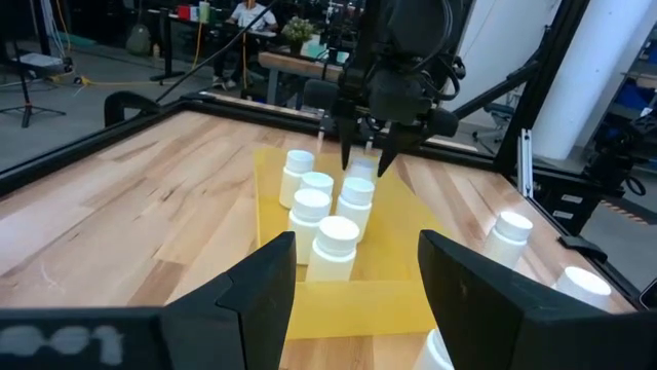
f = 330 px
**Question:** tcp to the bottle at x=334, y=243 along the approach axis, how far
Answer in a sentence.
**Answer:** The forward offset of the bottle at x=334, y=243 from the gripper's fingertips along the gripper's pointing direction is 14.6 cm.

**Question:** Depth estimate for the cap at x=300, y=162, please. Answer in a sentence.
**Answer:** The range from the camera to the cap at x=300, y=162 is 41.3 cm.

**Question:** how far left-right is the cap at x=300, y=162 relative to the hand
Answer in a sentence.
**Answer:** The lateral shift required before the jaws line up with the cap at x=300, y=162 is 4.9 cm to the left.

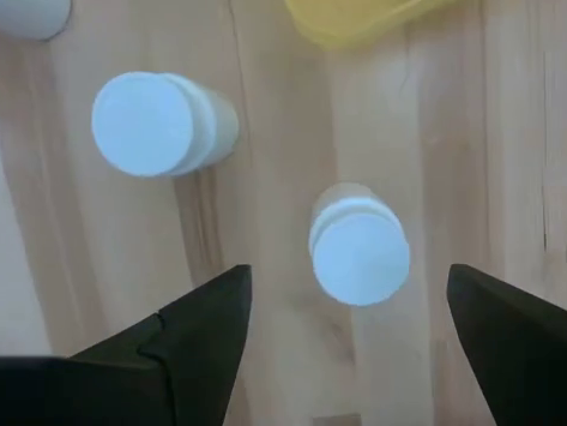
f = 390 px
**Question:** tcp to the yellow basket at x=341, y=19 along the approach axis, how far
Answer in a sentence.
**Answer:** The forward offset of the yellow basket from the gripper's fingertips along the gripper's pointing direction is 11.6 cm.

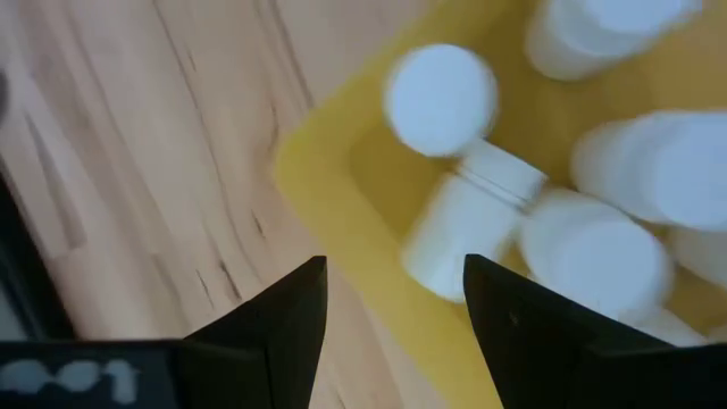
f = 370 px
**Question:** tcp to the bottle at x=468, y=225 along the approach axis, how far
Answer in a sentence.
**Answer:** The forward offset of the bottle at x=468, y=225 from the gripper's fingertips along the gripper's pointing direction is 5.2 cm.

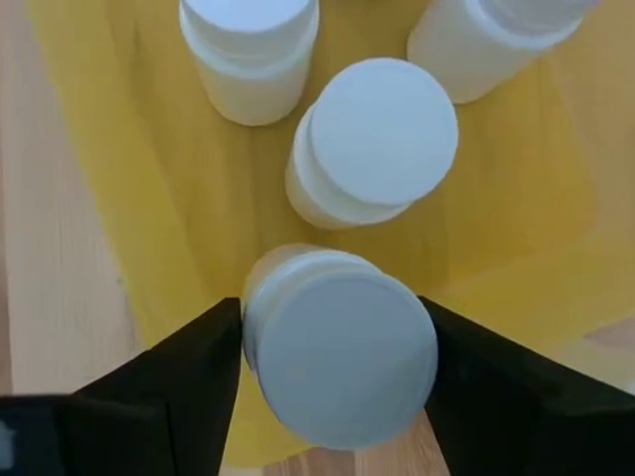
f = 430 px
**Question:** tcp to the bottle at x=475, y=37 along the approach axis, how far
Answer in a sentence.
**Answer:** The forward offset of the bottle at x=475, y=37 from the gripper's fingertips along the gripper's pointing direction is 4.8 cm.

